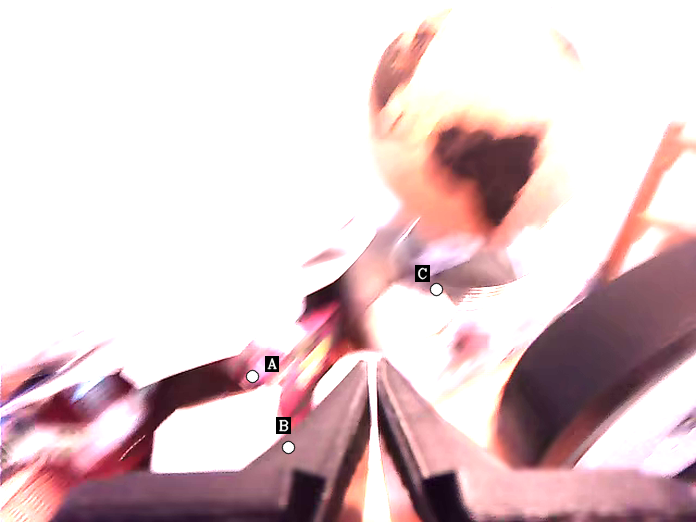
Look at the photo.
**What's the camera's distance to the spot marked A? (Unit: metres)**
0.549

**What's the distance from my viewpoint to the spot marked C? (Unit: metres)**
0.635

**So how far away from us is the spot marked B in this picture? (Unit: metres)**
0.087

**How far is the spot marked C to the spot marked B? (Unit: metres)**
0.561

